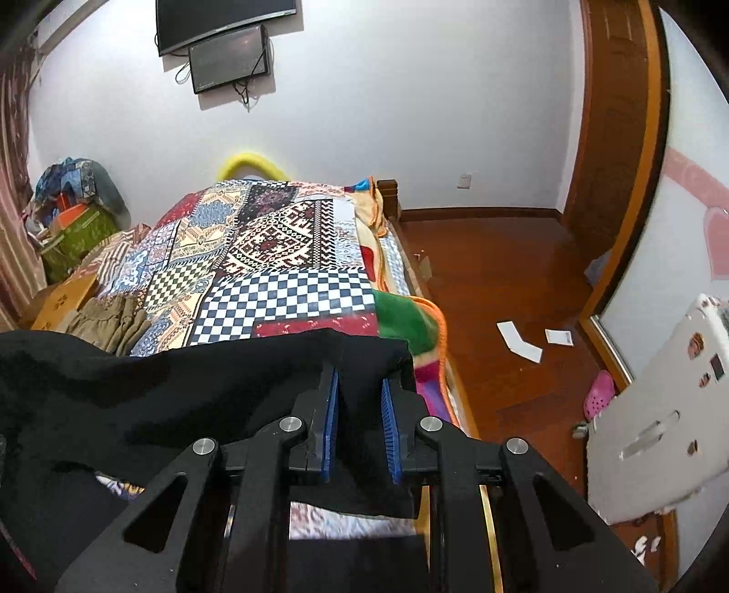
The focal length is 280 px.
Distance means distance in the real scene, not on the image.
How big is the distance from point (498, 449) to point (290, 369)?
0.102 meters

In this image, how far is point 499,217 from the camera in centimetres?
162.6

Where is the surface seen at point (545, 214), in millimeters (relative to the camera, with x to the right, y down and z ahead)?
(1365, -637, 1625)

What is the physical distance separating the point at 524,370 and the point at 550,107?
1.609 metres

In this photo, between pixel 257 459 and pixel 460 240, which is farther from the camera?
pixel 460 240

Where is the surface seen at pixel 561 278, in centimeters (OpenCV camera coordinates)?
(105.4, -12.1, 116.0)

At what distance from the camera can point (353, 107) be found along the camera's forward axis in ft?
3.848

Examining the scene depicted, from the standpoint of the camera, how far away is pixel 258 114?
113.2cm

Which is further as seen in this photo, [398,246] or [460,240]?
[460,240]

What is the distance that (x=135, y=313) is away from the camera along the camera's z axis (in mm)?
417

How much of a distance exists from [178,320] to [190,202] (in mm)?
483

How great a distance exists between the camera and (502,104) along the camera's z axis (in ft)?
3.771

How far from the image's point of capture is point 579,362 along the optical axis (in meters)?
0.814

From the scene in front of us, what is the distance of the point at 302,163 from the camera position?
135.9 cm

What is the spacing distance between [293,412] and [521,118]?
188.9 cm

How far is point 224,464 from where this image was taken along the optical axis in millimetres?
62

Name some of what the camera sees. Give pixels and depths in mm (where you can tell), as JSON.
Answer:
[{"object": "black pants", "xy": [182, 392], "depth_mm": 125}, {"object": "wooden floor", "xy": [501, 255], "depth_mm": 1328}, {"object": "pink slipper", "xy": [600, 392]}]

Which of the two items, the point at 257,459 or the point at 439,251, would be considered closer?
the point at 257,459
